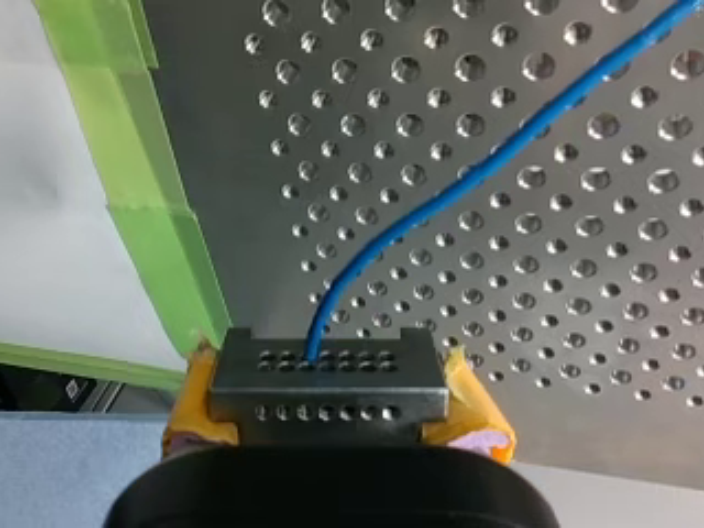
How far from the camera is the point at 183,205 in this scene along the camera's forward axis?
28.7cm

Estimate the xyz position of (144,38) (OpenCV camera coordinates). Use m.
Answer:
(-0.074, -0.080, 0.234)

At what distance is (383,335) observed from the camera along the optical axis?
310mm

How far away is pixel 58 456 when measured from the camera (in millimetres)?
426

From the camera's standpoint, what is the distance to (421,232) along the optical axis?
10.30 inches

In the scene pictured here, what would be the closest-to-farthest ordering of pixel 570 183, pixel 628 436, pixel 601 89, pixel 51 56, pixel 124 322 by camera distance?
pixel 601 89
pixel 570 183
pixel 51 56
pixel 628 436
pixel 124 322

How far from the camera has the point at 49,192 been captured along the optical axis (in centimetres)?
30.7

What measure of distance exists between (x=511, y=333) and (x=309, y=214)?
101mm

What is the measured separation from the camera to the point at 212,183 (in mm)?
274

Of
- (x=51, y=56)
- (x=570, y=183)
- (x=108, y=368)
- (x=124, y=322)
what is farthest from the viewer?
(x=108, y=368)

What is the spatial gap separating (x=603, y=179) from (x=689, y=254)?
4.3cm

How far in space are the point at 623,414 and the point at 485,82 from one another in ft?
0.572

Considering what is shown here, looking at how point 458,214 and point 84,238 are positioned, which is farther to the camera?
point 84,238

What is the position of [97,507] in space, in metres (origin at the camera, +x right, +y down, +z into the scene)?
(-0.180, 0.172, 0.456)

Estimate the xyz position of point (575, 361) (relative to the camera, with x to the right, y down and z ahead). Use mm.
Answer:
(96, 42, 290)

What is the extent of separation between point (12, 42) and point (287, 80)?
0.113 meters

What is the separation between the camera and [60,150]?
286 millimetres

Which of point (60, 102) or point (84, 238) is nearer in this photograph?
point (60, 102)

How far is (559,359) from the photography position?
29.1 cm

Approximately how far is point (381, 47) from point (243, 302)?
0.153 metres

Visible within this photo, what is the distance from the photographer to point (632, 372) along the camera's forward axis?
285mm

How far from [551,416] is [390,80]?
0.185 meters

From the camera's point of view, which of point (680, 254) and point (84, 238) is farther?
point (84, 238)
